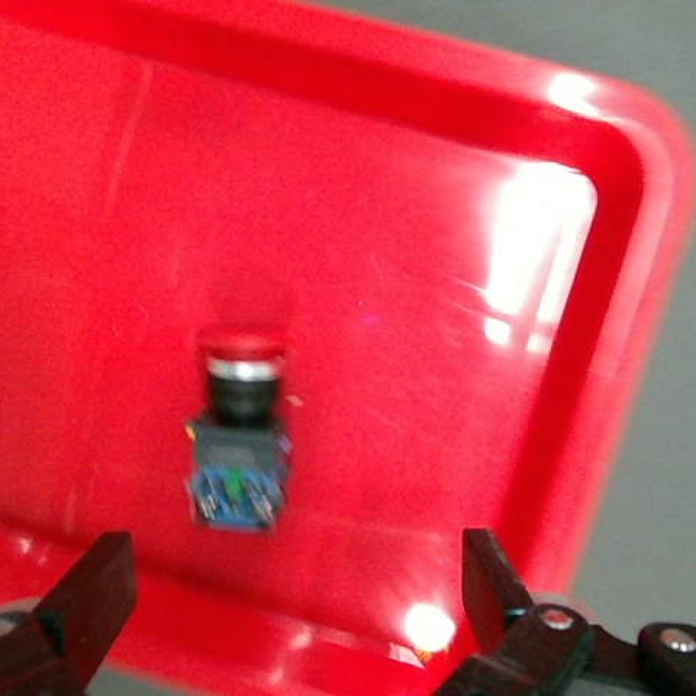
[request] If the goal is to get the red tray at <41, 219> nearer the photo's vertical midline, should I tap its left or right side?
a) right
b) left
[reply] b) left
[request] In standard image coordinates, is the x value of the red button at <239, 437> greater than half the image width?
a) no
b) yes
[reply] a) no
